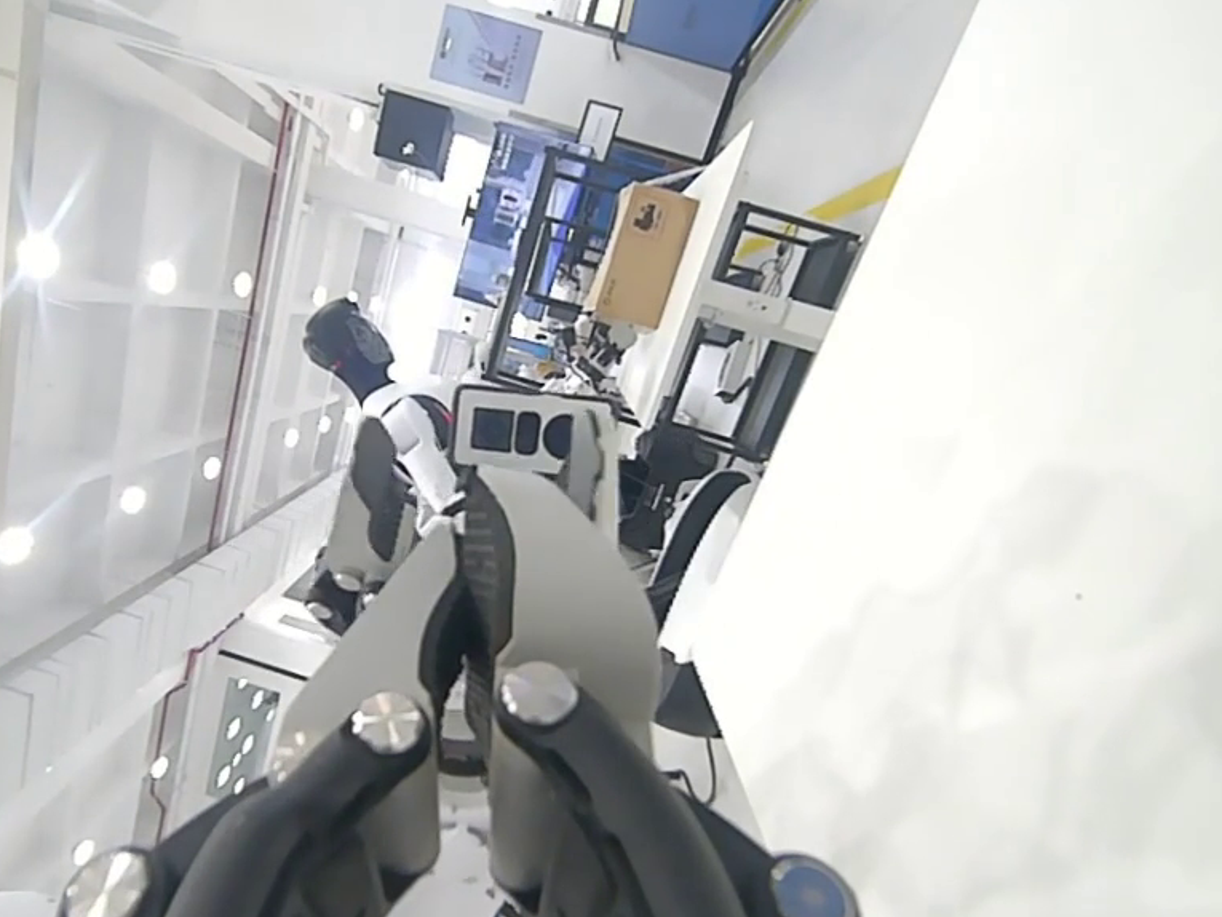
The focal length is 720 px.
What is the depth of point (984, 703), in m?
0.27
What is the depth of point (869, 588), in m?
0.37
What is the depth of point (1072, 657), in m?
0.23
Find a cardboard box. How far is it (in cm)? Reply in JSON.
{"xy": [649, 235], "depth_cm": 169.2}
